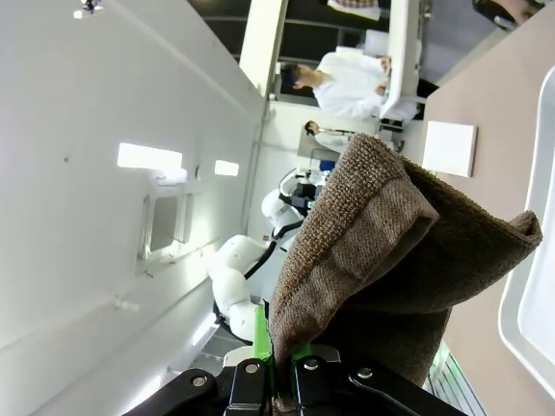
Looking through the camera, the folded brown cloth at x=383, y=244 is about 98 millimeters away.
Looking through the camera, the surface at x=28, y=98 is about 1459 millimeters away.
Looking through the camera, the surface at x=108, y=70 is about 2044 millimeters away.
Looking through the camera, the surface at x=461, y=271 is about 113 millimeters away.
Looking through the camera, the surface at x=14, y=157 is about 1456 millimeters away.
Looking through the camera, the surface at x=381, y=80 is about 2149 millimeters away.
